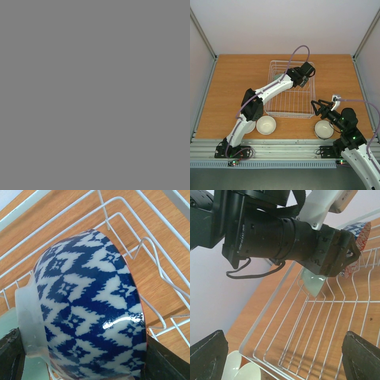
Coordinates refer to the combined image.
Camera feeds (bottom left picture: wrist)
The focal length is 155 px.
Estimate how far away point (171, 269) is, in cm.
20.9
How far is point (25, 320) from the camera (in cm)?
8.8
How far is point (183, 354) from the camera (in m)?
0.187
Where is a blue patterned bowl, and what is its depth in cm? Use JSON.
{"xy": [87, 309], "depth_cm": 7.2}
